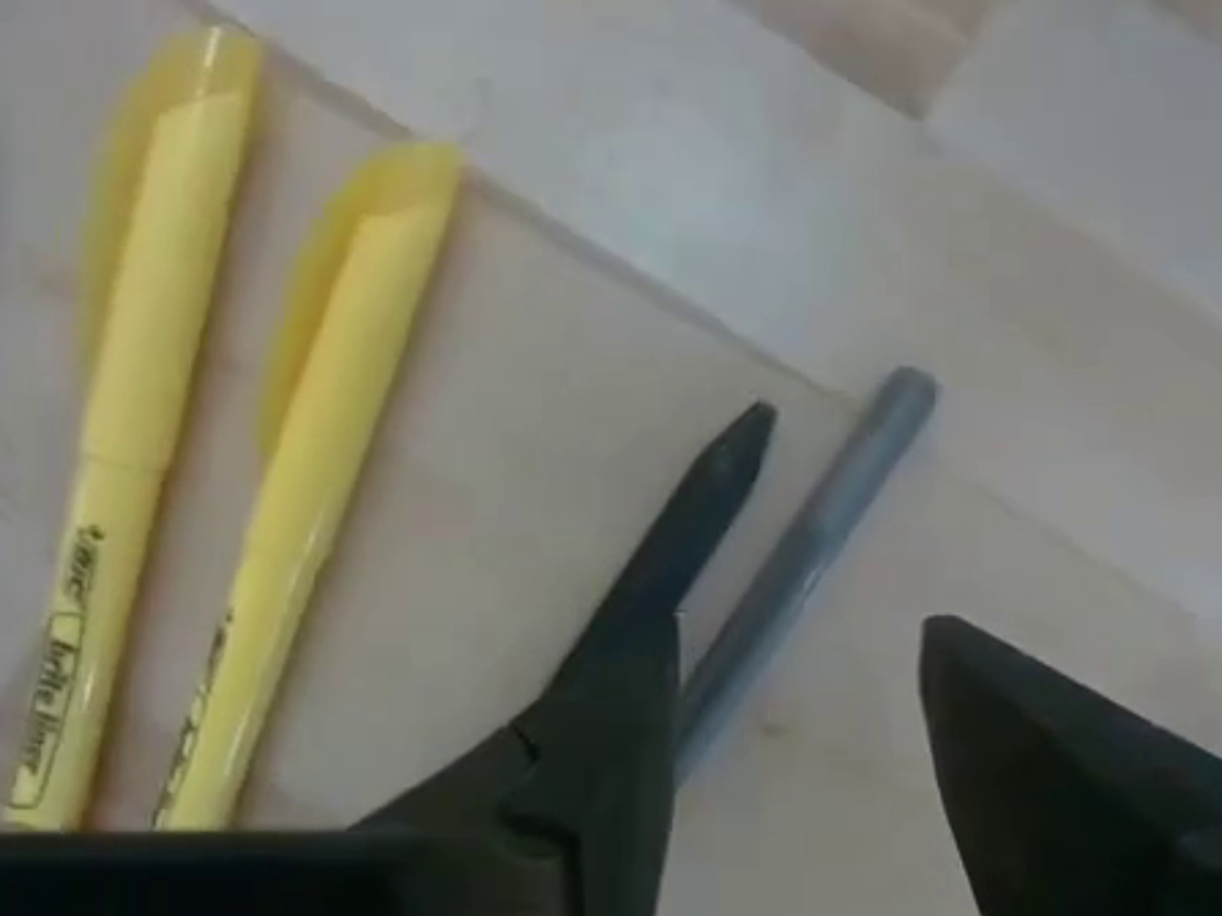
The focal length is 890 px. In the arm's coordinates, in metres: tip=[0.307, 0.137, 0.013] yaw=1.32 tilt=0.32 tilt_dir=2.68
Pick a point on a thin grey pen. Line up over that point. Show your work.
Thin grey pen: pixel (750, 638)
Going straight down, the gripper lands at: (780, 616)
Gap right in the image ≈ -0.004 m
Gap up in the image ≈ -0.003 m
Image right, in the arm's axes = (cos(yaw), sin(yaw)) = (cos(1.32), sin(1.32)) = (0.248, 0.969)
Image up, in the arm's axes = (-sin(yaw), cos(yaw)) = (-0.969, 0.248)
Move = gap right × image right + gap up × image up = -0.004 × (0.248, 0.969) + (-0.003) × (-0.969, 0.248) = (0.002, -0.005) m
New position = tip + move = (0.307, 0.137) + (0.002, -0.005) = (0.309, 0.132) m
Distance to move = √(0.002² + (-0.005)²) = 0.005 m
Lined up to begin with (within 0.02 m)? 0.005 < 0.02, so yes
